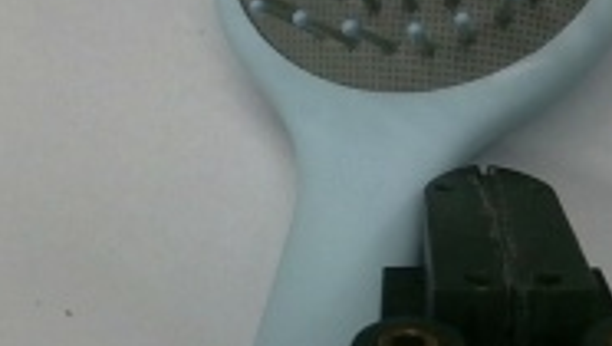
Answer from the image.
Depth check: which is nearer the camera, pixel [449, 57] or pixel [156, 317]?
Answer: Pixel [449, 57]
I need to know: is pixel [93, 225] over 6.1 centimeters from the camera? (yes/no)
Answer: Yes
Okay, how far behind pixel [603, 344] does pixel [468, 156] sit?
Answer: 3.3 centimeters
What's the depth to pixel [222, 8]?
Answer: 11.2 centimeters
Measure how far pixel [93, 225] and pixel [274, 126] are from each other.
Answer: 3.5 centimeters
